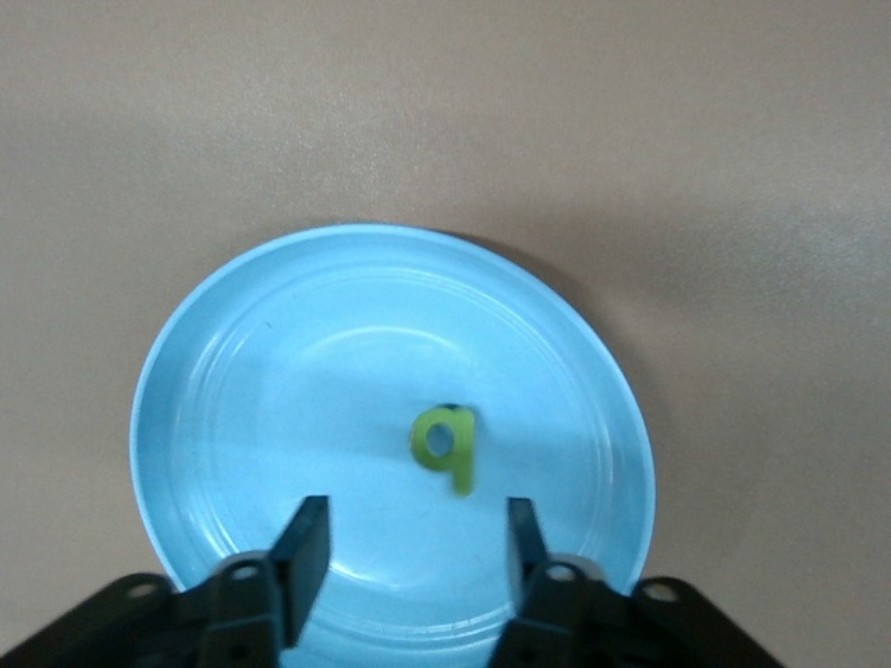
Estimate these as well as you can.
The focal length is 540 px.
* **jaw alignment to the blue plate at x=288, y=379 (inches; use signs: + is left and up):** +2.1, +1.7
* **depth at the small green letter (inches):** 8.2
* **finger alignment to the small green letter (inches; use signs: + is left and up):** -0.5, +0.5
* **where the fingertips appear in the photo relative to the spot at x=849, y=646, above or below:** above
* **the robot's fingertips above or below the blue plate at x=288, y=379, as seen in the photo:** below
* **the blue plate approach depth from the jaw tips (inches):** 2.1
